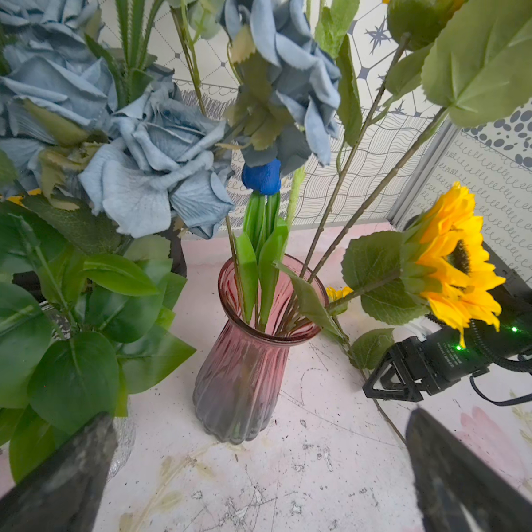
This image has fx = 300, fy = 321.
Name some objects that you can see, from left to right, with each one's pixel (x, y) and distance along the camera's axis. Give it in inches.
1. green leafy plant: [131, 77]; 6.5 in
2. blue artificial rose: [160, 160]; 6.2 in
3. pink glass vase: [237, 385]; 11.7 in
4. green leafy plant: [261, 244]; 10.3 in
5. blue artificial rose: [265, 180]; 9.2 in
6. blue artificial rose: [303, 80]; 5.1 in

